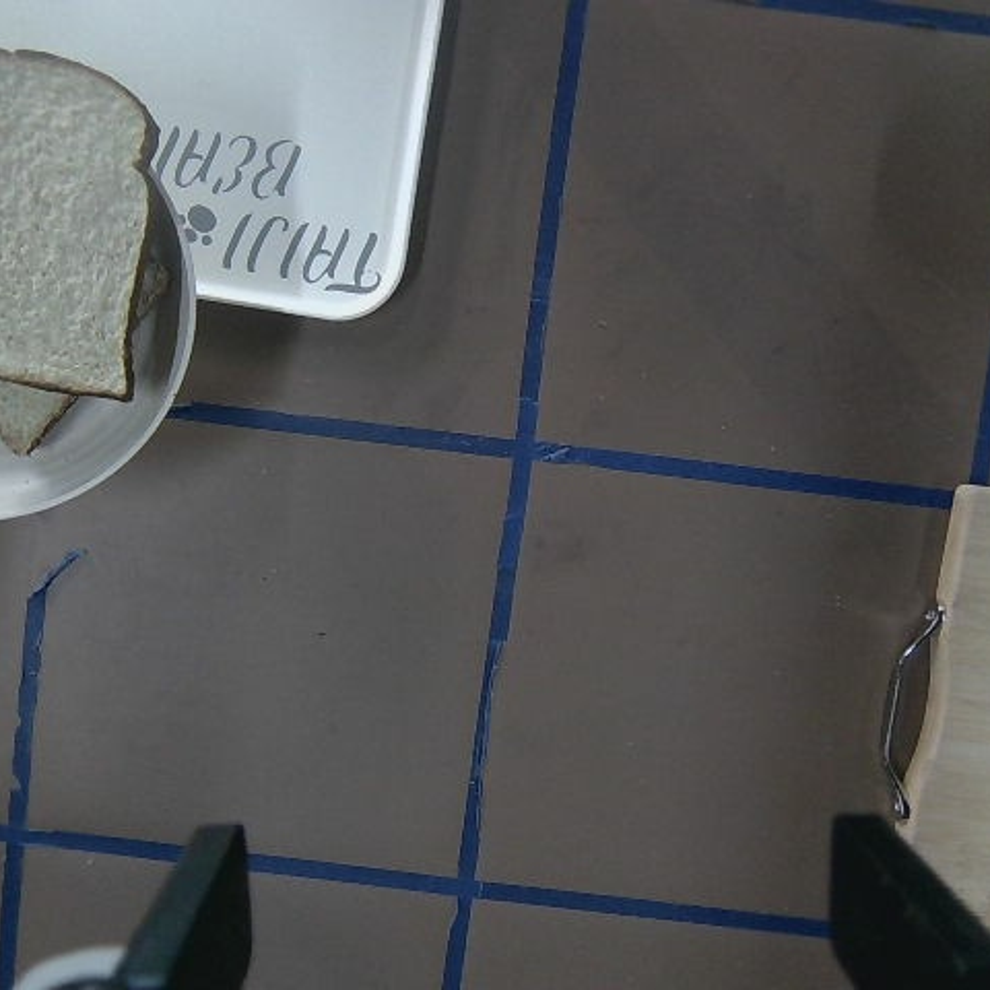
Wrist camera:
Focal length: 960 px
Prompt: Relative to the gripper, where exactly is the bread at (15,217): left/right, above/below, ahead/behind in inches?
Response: left: 7.3, up: 5.5, forward: 8.8

